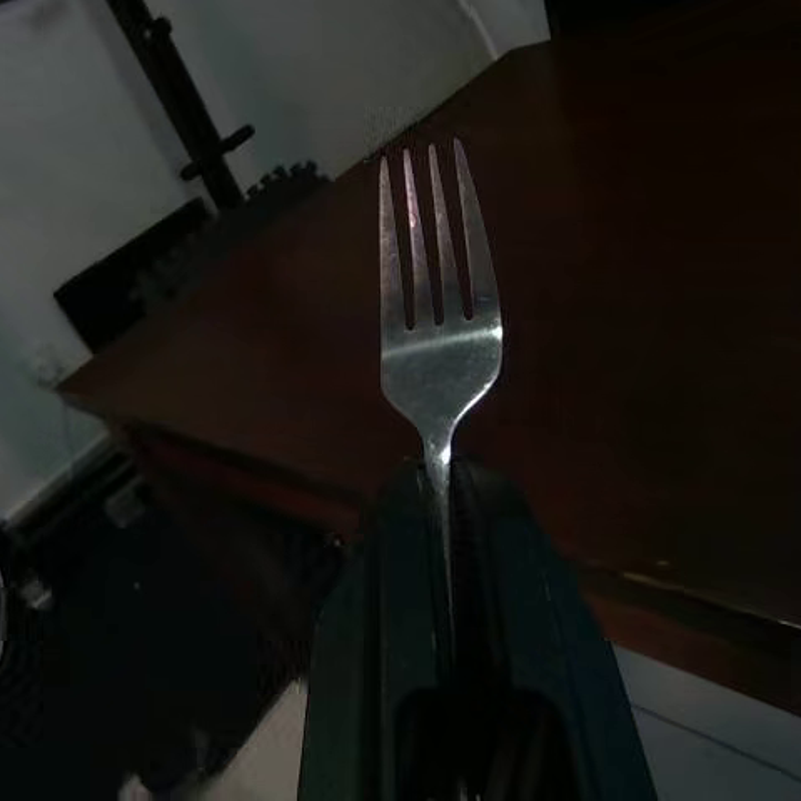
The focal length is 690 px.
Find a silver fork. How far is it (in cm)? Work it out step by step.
Pixel: (439, 366)
Opposite edges: (381, 366), (499, 364)
Size in pixels = √((499 - 381)² + (366 - 364)²) = 118 px
Actual size ≈ 2.1 cm
Distance from the camera = focal length · actual size / size in pixels = 690 · 2.1 / 118 = 12.3 cm
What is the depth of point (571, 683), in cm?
6.8
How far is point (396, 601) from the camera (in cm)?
7.5
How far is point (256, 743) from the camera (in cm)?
99.8
